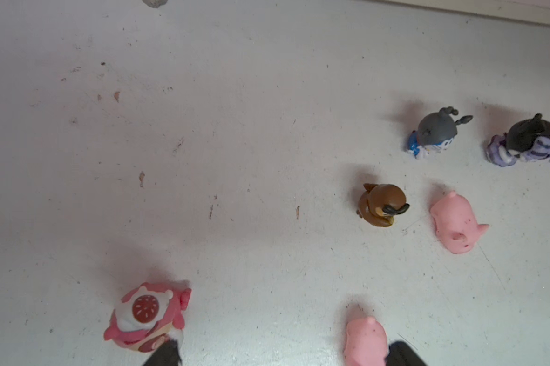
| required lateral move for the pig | Right. |
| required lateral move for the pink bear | Left. |
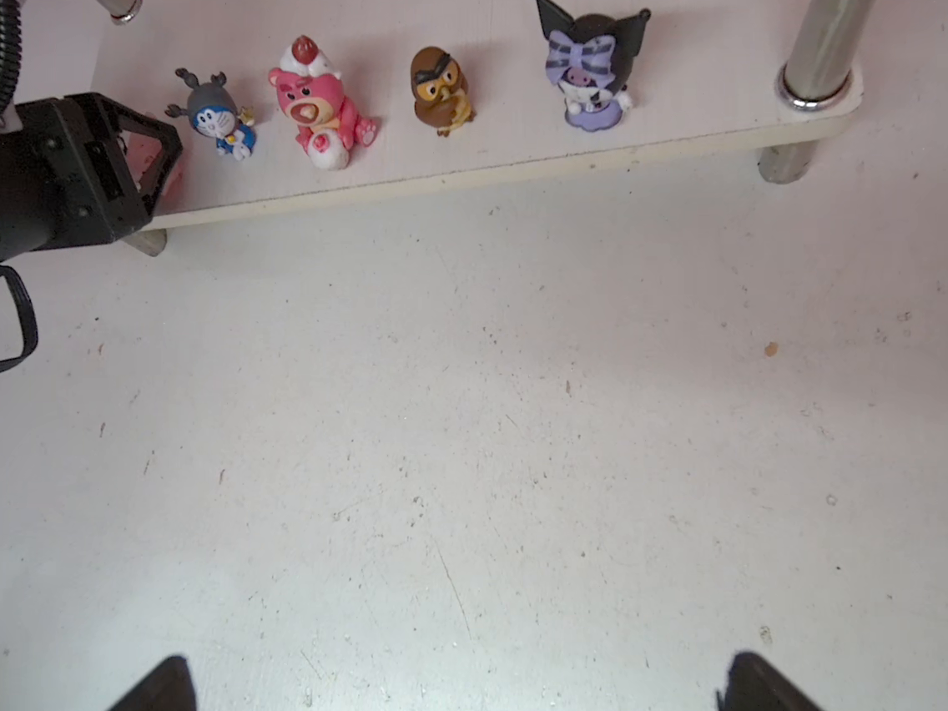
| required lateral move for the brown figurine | Left. |
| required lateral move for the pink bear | Left. |
